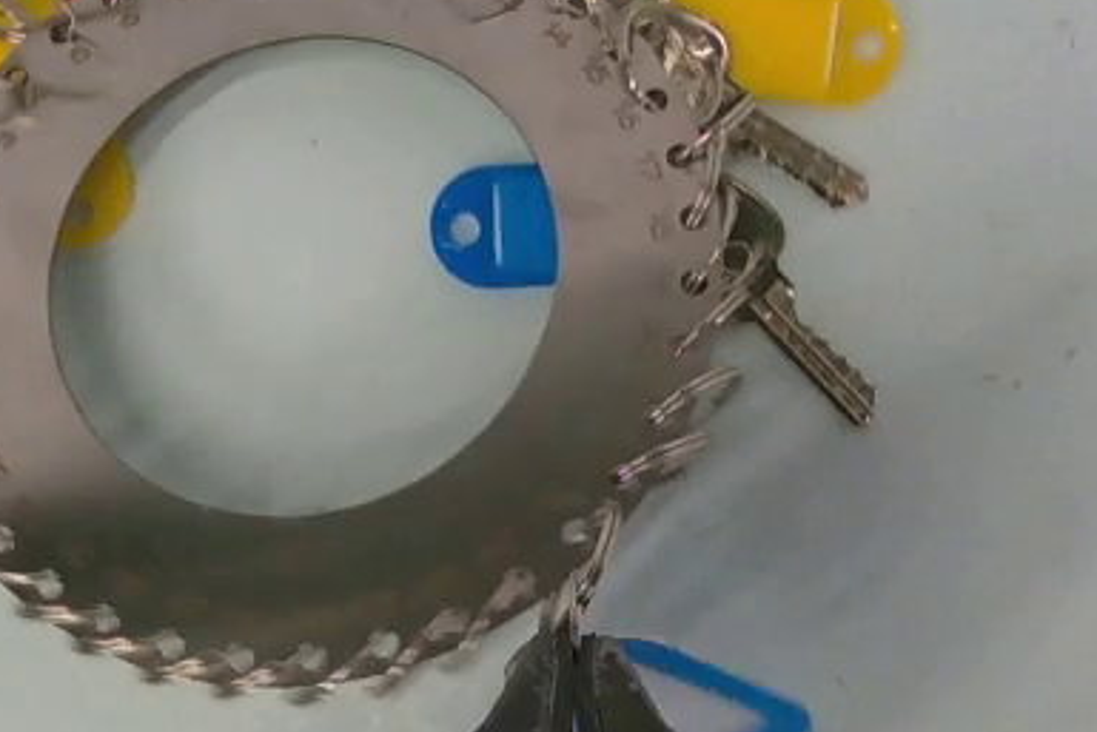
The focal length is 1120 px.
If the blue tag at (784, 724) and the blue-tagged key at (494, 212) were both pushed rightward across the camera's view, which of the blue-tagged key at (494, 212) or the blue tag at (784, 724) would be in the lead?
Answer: the blue tag
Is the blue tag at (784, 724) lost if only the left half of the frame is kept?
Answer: yes
